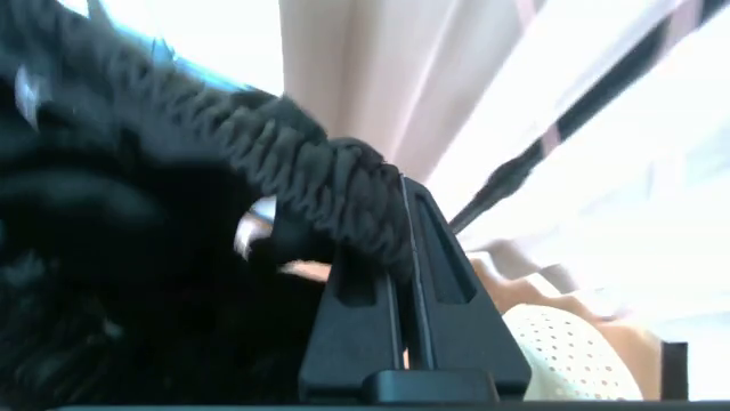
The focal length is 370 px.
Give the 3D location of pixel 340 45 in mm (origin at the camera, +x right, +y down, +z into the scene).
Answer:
(-45, -292, 653)

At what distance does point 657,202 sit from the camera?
27.07 inches

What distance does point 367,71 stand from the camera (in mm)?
683

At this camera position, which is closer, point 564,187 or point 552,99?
point 552,99

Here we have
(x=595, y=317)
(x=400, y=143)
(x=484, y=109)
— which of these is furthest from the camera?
(x=595, y=317)

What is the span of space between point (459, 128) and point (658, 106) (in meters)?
0.310

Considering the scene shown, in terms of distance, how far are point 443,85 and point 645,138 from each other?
0.335 m

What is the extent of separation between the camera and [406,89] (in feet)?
2.268

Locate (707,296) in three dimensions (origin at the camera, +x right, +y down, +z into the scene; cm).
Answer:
(89.7, 22.8, 96.0)

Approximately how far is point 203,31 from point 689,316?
1698 mm

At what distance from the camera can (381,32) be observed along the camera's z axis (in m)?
0.593

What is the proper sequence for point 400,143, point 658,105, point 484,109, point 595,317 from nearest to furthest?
point 658,105 < point 484,109 < point 400,143 < point 595,317

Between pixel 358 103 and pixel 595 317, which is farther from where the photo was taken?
pixel 595 317

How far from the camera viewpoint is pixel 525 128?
0.678 metres

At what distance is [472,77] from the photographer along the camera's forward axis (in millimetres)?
612

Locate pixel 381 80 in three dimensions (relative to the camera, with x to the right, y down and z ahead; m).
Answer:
(0.030, -0.241, 0.690)

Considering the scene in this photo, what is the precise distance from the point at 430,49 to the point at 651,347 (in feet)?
4.432

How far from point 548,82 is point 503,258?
757 mm

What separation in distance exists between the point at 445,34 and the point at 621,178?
43.2 cm

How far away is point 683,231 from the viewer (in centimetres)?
74.4

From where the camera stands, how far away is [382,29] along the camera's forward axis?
23.04 inches

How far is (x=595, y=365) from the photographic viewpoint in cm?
97.2

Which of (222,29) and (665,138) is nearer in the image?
(665,138)
